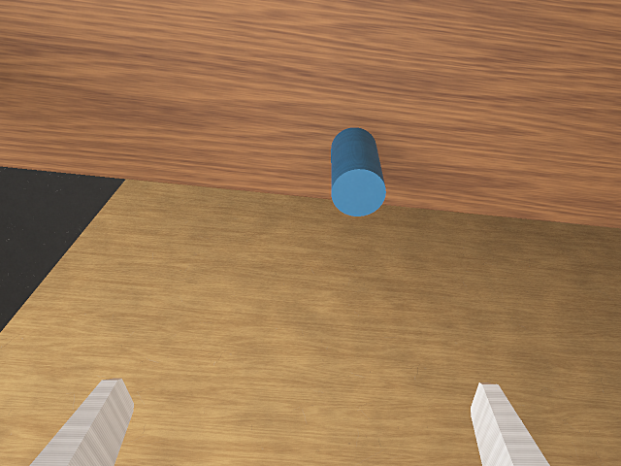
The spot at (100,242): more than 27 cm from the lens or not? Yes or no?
Yes.
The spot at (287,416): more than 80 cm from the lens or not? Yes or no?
No.
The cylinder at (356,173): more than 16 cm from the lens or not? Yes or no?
Yes.
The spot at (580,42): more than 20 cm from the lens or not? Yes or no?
Yes.
